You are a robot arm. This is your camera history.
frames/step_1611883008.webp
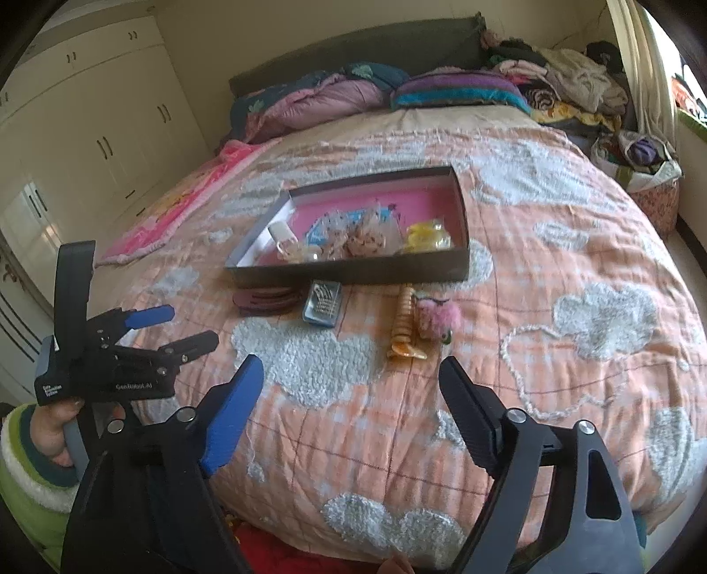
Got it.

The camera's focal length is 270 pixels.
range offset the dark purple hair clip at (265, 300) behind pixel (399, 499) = 161 mm
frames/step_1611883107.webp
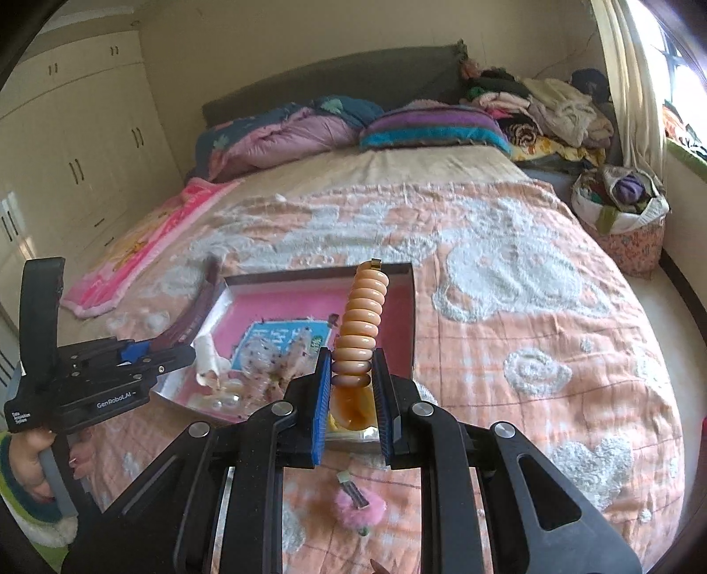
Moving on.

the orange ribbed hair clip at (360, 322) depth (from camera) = 123 mm
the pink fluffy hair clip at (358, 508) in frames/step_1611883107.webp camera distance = 147 mm
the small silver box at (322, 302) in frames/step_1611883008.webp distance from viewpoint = 269 mm
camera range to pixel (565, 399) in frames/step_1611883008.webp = 149 mm
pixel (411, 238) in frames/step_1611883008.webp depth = 266 mm
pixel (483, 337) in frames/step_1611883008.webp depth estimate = 212 mm
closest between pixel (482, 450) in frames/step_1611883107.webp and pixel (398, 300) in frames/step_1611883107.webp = pixel (482, 450) in frames/step_1611883107.webp
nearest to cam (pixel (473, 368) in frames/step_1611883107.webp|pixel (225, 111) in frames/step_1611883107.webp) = pixel (473, 368) in frames/step_1611883107.webp
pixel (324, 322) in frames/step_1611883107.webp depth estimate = 336 mm
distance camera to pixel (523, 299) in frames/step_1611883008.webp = 223 mm
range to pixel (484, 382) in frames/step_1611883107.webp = 229 mm
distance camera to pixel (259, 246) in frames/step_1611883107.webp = 538 mm
